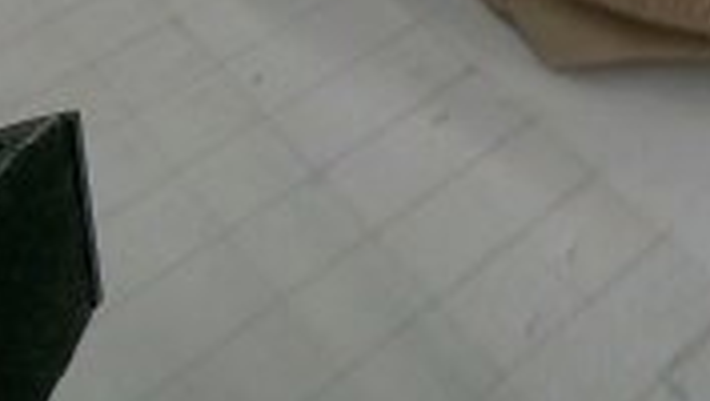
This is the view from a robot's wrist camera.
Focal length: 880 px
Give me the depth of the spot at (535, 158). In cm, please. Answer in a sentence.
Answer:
Its depth is about 19.2 cm.
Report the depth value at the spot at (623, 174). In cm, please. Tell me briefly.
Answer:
Looks like 18.9 cm.
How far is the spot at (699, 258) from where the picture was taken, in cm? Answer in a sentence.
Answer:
I'd say 17.8 cm.
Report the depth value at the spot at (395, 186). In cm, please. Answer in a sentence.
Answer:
The spot at (395, 186) sits about 18.8 cm away.
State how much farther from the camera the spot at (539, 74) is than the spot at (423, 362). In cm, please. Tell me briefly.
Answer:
Something like 3.6 cm.
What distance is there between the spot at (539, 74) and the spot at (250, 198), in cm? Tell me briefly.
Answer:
Estimated: 7.4 cm.
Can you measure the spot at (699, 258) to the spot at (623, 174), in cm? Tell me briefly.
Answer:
Somewhere around 2.4 cm.
